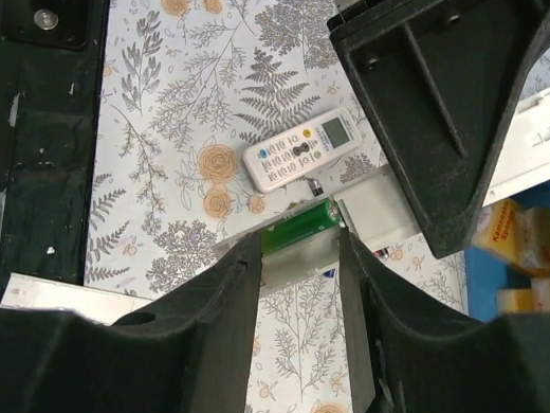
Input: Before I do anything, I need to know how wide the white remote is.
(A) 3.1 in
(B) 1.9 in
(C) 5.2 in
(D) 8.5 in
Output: B
